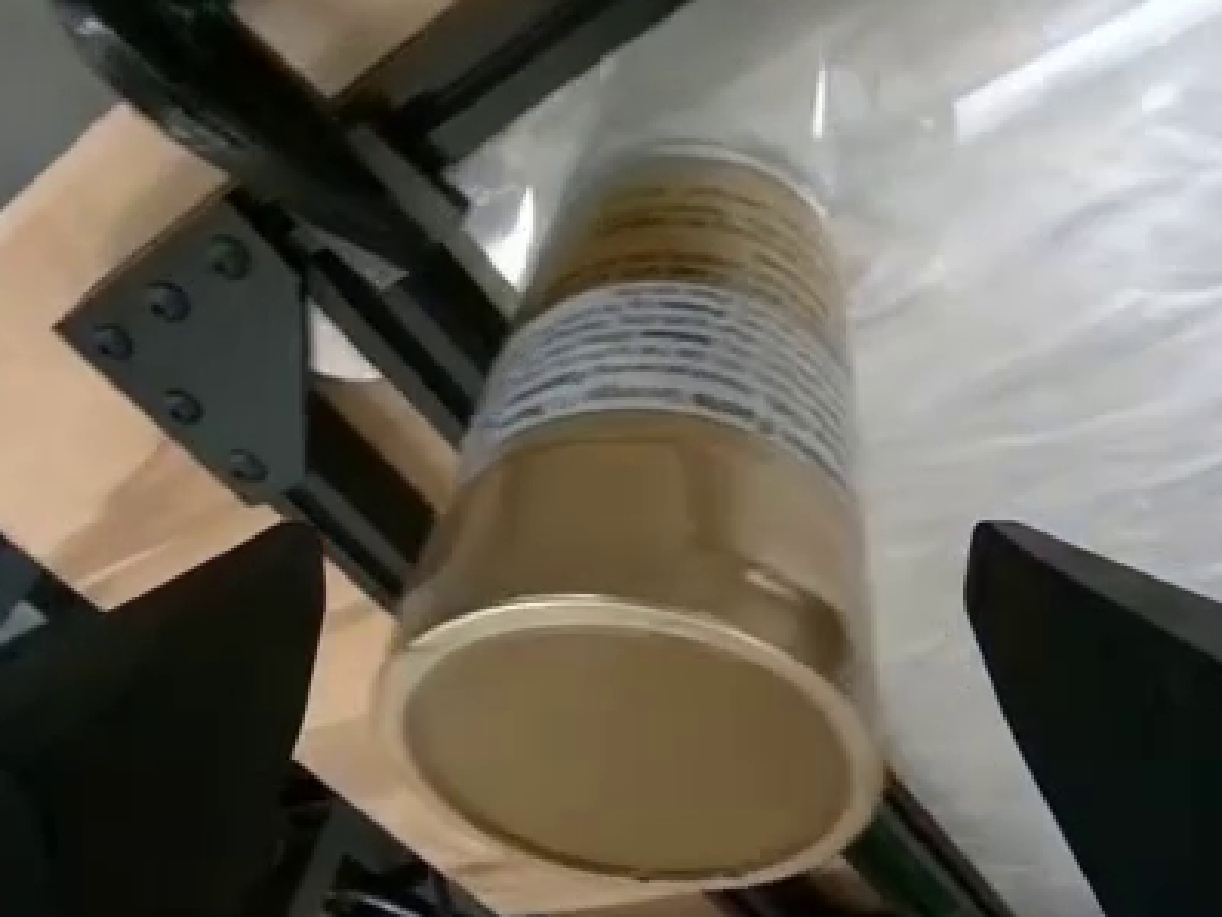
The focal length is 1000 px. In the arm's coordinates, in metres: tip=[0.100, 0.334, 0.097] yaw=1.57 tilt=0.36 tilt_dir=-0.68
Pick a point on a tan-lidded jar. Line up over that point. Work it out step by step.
Tan-lidded jar: pixel (623, 706)
Where the gripper would land: (651, 562)
Gap right in the picture ~ -0.001 m
Gap up in the picture ~ -0.012 m
Picture right, in the arm's axes = (cos(yaw), sin(yaw)) = (cos(1.57), sin(1.57)) = (0.001, 1.000)
Picture up, in the arm's axes = (-sin(yaw), cos(yaw)) = (-1.000, 0.001)
Move = gap right * picture right + gap up * picture up = -0.001 * (0.001, 1.000) + (-0.012) * (-1.000, 0.001) = (0.012, -0.001) m
New position = tip + move = (0.100, 0.334) + (0.012, -0.001) = (0.112, 0.333) m
Distance to move = sqrt(0.012**2 + (-0.001)**2) = 0.012 m
Lined up before the move (within 0.02 m)? 0.012 < 0.02, so yes
